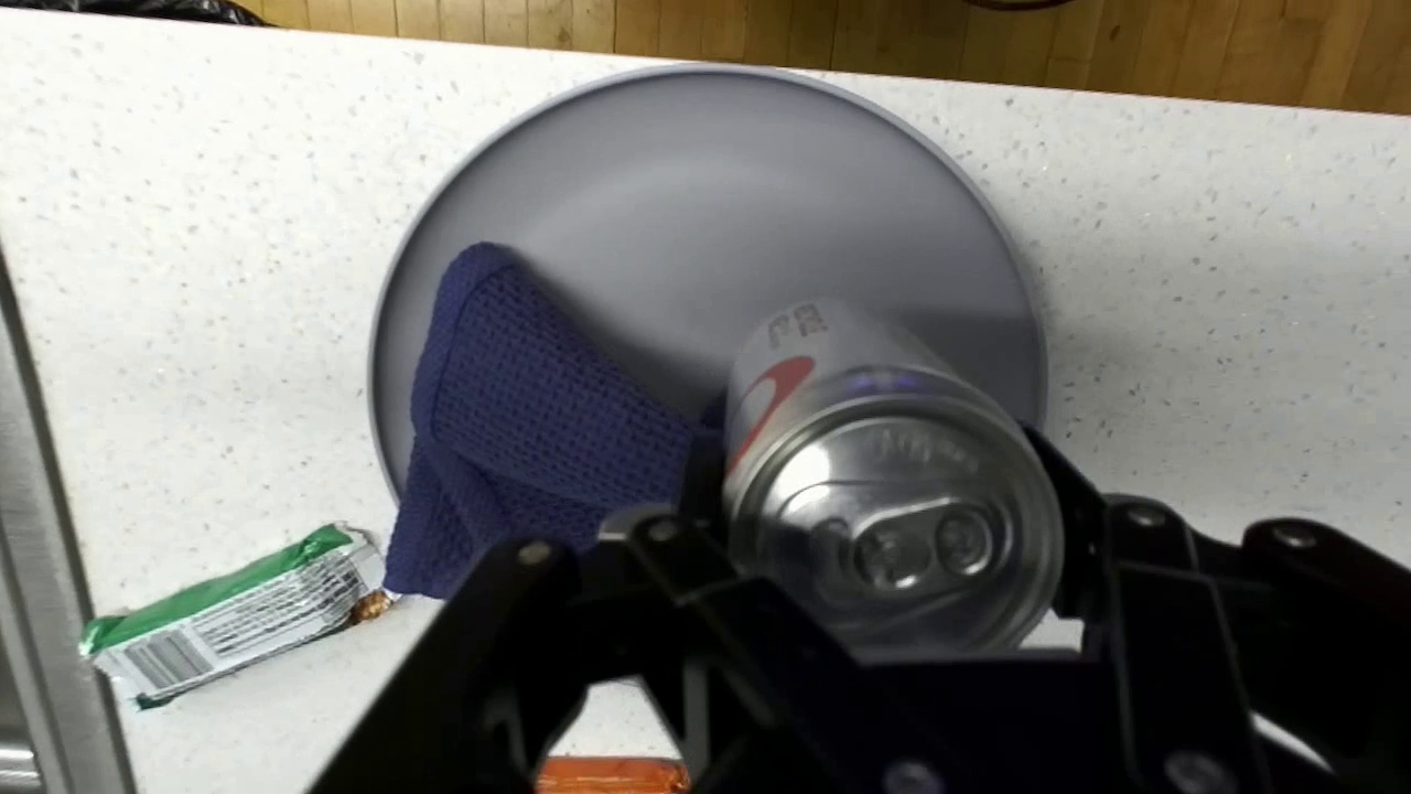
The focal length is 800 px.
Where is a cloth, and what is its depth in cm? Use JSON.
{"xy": [546, 448], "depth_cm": 26.6}
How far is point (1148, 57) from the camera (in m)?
1.073
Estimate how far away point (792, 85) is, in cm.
27.6
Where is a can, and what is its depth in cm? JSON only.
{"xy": [894, 514], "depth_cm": 13.6}
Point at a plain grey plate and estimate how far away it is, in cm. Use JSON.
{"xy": [702, 194], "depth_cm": 29.8}
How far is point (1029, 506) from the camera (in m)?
0.138
